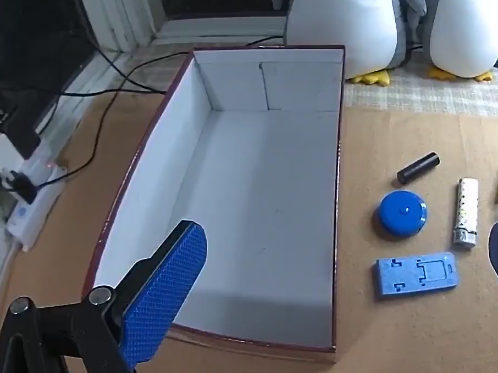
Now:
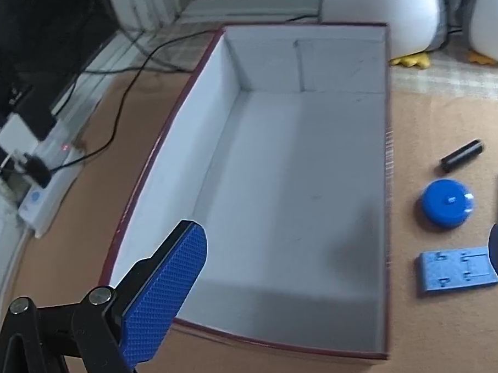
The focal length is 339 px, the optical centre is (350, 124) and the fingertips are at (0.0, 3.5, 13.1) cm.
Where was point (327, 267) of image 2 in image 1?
[290, 275]
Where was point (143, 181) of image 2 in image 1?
[121, 196]
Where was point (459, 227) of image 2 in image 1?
[414, 236]
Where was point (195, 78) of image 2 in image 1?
[168, 99]
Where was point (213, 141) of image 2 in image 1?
[183, 157]
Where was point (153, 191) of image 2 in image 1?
[130, 206]
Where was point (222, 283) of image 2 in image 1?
[196, 290]
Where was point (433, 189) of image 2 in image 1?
[389, 200]
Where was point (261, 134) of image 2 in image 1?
[230, 152]
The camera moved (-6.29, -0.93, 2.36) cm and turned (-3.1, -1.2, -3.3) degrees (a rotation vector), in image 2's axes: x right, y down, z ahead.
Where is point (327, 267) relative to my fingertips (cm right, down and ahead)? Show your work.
In image 1: (290, 275)
Lens distortion: too large to triangulate
Depth by eye ≈ 27.7 cm
Right of the camera ≈ -2.0 cm
Down from the camera ≈ 12.5 cm
From the fingertips = (right, down, depth) - fingertips = (-2.0, 12.5, 27.7) - (0.0, 3.5, 13.1) = (-2.0, 9.0, 14.6) cm
Would closing now pinch that exact spot? no
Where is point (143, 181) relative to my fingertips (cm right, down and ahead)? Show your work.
In image 1: (121, 196)
Lens distortion: too large to triangulate
Depth by eye ≈ 22.0 cm
Right of the camera ≈ -15.6 cm
Down from the camera ≈ 4.3 cm
From the fingertips = (right, down, depth) - fingertips = (-15.6, 4.3, 22.0) - (0.0, 3.5, 13.1) = (-15.6, 0.8, 8.9) cm
Would closing now pinch that exact spot? no
